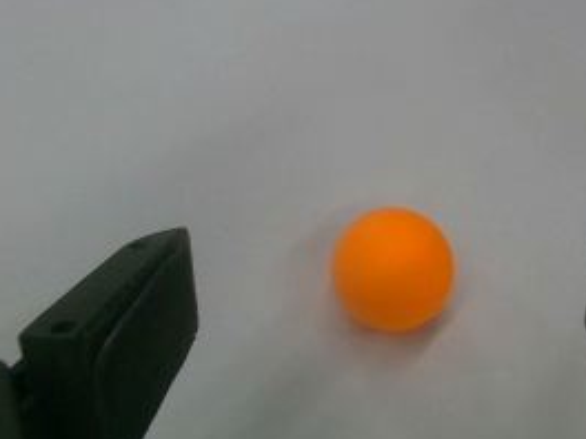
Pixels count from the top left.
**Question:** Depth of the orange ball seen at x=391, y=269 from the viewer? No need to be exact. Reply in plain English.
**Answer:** Its depth is about 14 cm.

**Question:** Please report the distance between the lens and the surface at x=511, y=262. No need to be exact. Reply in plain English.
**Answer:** Roughly 18 cm.

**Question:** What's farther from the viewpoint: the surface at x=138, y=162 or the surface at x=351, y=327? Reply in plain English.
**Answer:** The surface at x=138, y=162 is farther.

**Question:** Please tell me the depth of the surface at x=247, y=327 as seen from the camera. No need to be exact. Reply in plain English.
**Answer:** I'd say 16 cm.

